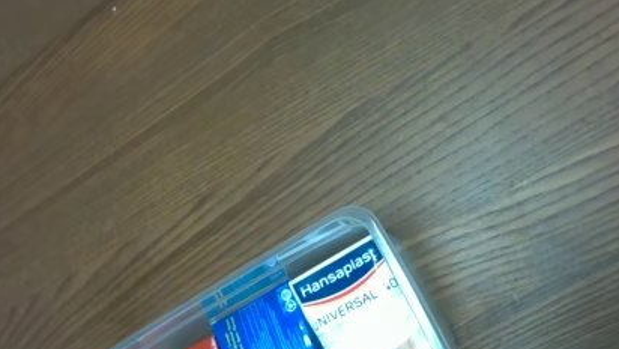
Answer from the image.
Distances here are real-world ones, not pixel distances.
Distance (point (570, 62), point (311, 264)): 24.4 centimetres
Distance (point (362, 298), point (227, 316)): 12.2 centimetres
Distance (point (176, 315), point (62, 333)): 14.5 centimetres
sensor-to-point (227, 316) distance: 39.8 centimetres
more distant of point (362, 298) / point (62, 333): point (62, 333)
farther object (point (176, 315) | point (311, 264)): point (176, 315)
distance from camera to point (570, 62): 34.9 centimetres
measured depth of point (313, 336): 35.9 centimetres
